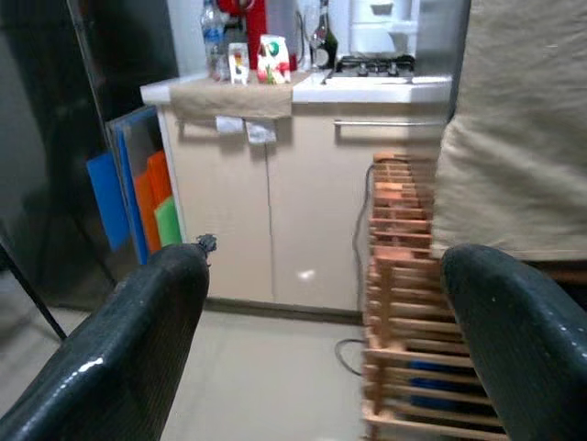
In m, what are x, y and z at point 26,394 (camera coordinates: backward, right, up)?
(-0.055, -0.040, -0.026)

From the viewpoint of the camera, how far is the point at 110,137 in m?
0.949

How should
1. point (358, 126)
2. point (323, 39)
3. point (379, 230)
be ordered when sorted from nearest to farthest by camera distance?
point (379, 230), point (358, 126), point (323, 39)

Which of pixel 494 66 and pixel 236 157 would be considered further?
pixel 236 157

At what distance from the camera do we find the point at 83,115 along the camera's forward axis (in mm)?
971

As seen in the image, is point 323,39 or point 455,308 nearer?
point 455,308

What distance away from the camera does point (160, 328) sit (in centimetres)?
6.9

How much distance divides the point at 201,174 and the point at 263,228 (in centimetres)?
23.3

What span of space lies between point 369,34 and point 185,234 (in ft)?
2.658

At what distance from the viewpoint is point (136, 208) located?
103.3cm

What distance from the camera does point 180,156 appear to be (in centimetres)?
103.3

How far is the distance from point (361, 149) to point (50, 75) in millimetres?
809

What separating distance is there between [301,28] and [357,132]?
23.58 inches

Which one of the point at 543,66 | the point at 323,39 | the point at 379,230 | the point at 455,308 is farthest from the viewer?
the point at 323,39

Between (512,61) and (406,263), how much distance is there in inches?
11.02

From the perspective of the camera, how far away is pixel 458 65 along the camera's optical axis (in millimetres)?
454

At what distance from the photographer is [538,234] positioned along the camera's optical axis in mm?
472

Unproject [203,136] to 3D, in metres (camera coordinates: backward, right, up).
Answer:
(-0.996, -0.251, 0.224)

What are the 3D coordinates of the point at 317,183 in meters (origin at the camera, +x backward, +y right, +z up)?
(-0.999, 0.055, 0.098)

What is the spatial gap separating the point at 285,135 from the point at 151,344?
926mm

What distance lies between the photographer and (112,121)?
3.148ft

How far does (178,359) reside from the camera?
0.079 m

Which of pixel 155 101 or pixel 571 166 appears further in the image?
pixel 155 101
